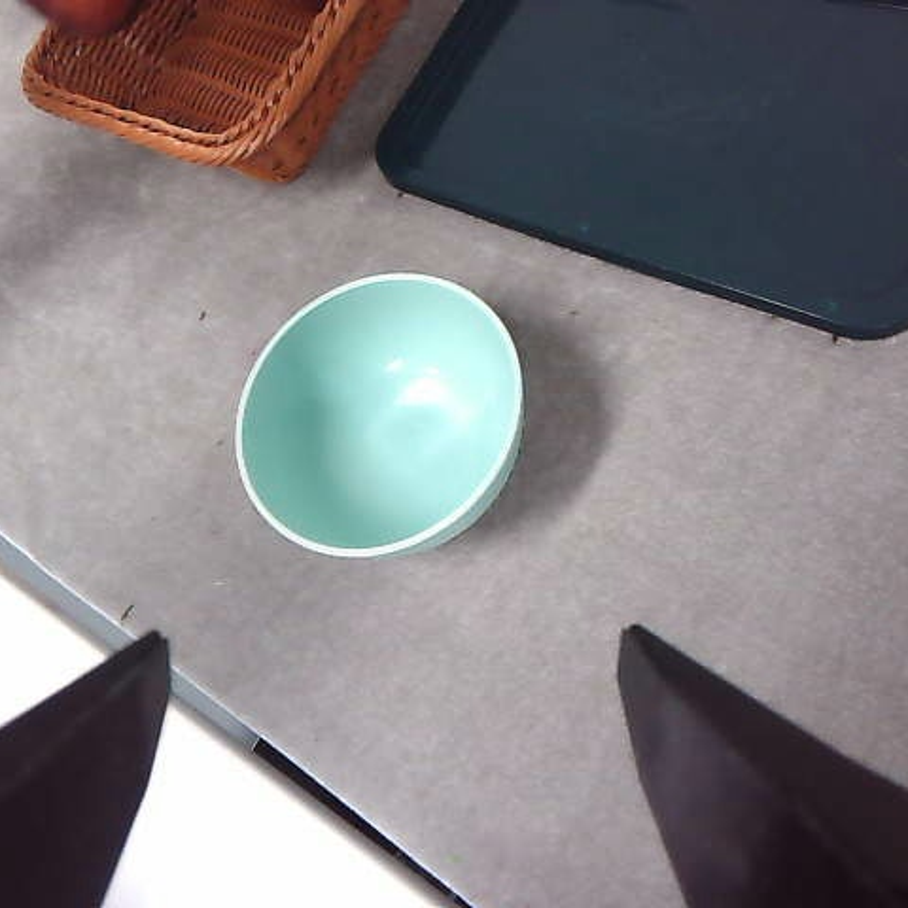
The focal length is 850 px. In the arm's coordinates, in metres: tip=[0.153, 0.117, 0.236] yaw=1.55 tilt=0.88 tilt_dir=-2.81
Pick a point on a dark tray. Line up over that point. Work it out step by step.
Dark tray: at (680, 150)
Going straight down, the gripper lands at: (627, 776)
Error right in the image: about 0.054 m
Error up in the image: about 0.261 m
Image right, in the arm's axes = (cos(yaw), sin(yaw)) = (cos(1.55), sin(1.55)) = (0.021, 1.000)
Image up, in the arm's axes = (-sin(yaw), cos(yaw)) = (-1.000, 0.021)
Move = error right * image right + error up * image up = 0.054 * (0.021, 1.000) + 0.261 * (-1.000, 0.021) = (-0.260, 0.059) m
New position = tip + move = (0.153, 0.117) + (-0.260, 0.059) = (-0.107, 0.176) m
Distance to move = sqrt((-0.260)^2 + 0.059^2) = 0.267 m
Already lined up (within 0.02 m)? 0.267 >= 0.02, so no
